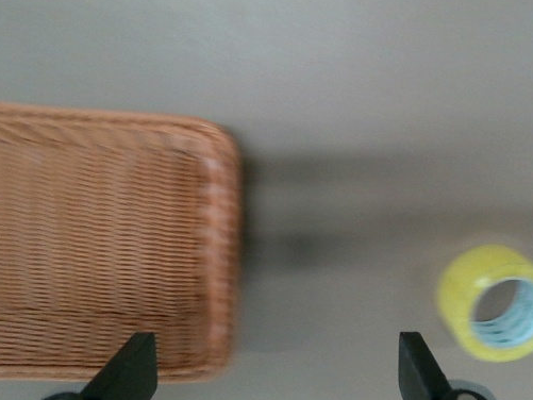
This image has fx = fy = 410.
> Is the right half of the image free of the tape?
no
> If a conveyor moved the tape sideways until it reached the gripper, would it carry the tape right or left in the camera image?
left
